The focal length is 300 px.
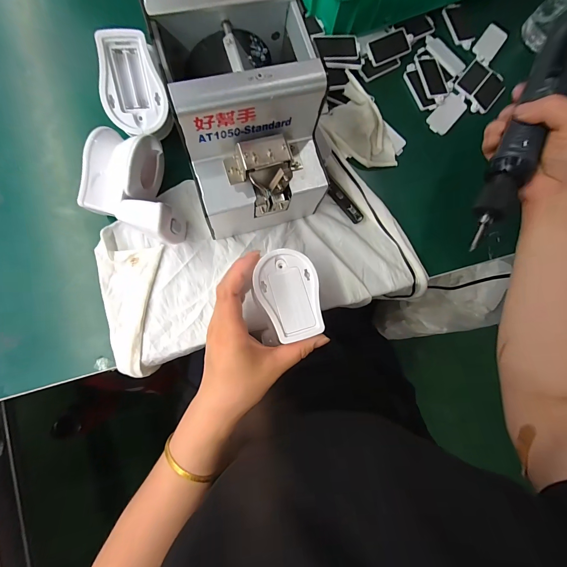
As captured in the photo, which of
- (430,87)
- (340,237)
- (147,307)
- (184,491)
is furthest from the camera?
(430,87)

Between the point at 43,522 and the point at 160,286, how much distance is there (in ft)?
2.550

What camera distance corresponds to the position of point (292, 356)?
0.277 m

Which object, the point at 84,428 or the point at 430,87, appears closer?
the point at 430,87

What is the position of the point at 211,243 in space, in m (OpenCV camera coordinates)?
(-0.085, -0.047, 0.353)

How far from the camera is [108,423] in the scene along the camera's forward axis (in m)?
0.788

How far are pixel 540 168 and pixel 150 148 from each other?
395 mm

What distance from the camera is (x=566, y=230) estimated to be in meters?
0.280

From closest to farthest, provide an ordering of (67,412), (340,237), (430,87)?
1. (340,237)
2. (430,87)
3. (67,412)

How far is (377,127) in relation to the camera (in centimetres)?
38.4

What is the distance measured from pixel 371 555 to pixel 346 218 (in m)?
0.317

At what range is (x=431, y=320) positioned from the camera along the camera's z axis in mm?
852

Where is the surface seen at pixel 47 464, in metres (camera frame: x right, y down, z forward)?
(-0.562, 0.430, 0.707)

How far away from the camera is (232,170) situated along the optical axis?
282 millimetres

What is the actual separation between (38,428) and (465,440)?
4.195 ft

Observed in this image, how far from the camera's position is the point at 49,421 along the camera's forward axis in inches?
28.21

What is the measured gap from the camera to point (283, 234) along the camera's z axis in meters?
0.361

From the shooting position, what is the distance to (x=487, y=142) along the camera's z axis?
0.333 m

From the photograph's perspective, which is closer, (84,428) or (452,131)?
(452,131)

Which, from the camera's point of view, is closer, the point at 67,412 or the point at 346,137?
the point at 346,137

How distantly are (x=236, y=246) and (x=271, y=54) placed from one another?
0.197m

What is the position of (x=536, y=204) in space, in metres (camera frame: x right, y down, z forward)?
(0.255, -0.080, 0.300)

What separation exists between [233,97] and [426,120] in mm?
311
